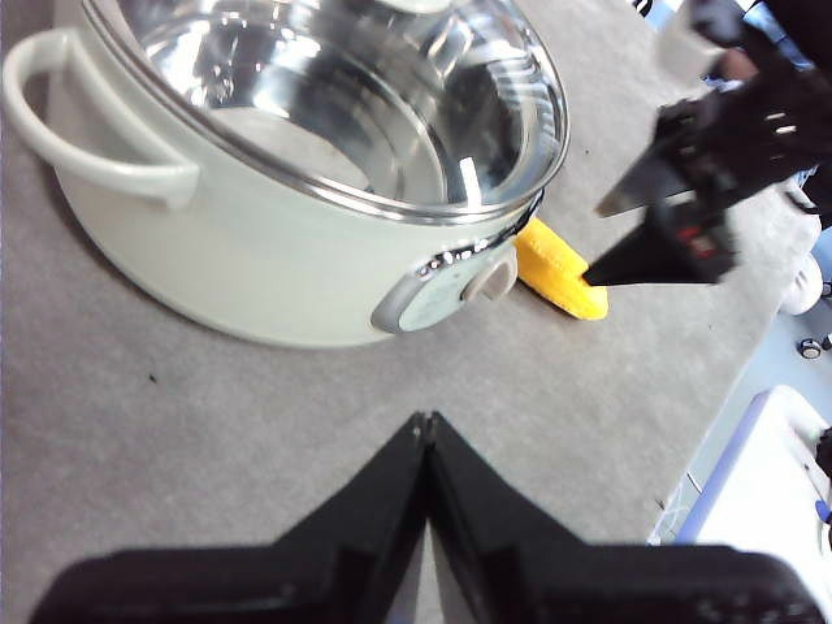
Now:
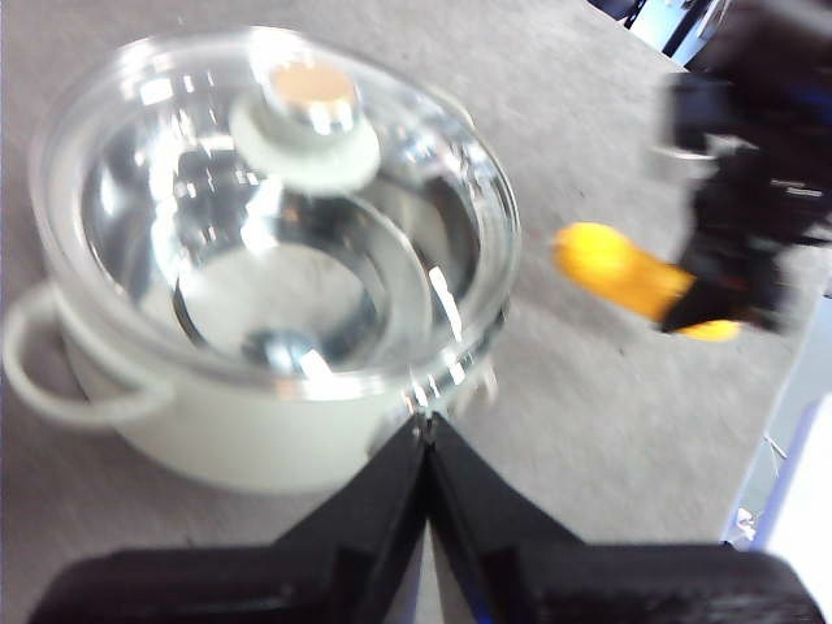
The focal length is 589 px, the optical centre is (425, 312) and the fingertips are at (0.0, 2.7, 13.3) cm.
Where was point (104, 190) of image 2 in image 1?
out of view
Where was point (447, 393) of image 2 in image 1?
[474, 260]
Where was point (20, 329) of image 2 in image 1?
[28, 54]
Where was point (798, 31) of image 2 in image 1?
out of view
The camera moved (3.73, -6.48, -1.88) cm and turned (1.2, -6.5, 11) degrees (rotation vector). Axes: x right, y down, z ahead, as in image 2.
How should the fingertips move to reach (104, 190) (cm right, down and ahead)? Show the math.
Same point in image 1: out of view, so can't triangulate
Depth ≈ 30.3 cm
Right of the camera = (x - centre x) × depth / focal length = (104 - 425) × 30.3 / 589 = -16.5 cm
Down from the camera = (y - centre y) × depth / focal length = (190 - 312) × 30.3 / 589 = -6.3 cm
Offset = (right, down, depth) - fingertips = (-16.5, -6.3, 30.3) - (0.0, 2.7, 13.3) = (-16.5, -9.0, 17.0) cm
Between the fingers? no
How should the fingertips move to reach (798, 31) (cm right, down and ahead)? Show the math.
Same point in image 1: out of view, so can't triangulate
Depth ≈ 27.0 cm
Right of the camera = (x - centre x) × depth / focal length = (798 - 425) × 27.0 / 589 = 17.1 cm
Down from the camera = (y - centre y) × depth / focal length = (31 - 312) × 27.0 / 589 = -12.9 cm
Offset = (right, down, depth) - fingertips = (17.1, -12.9, 27.0) - (0.0, 2.7, 13.3) = (17.1, -15.6, 13.7) cm
Between the fingers? no
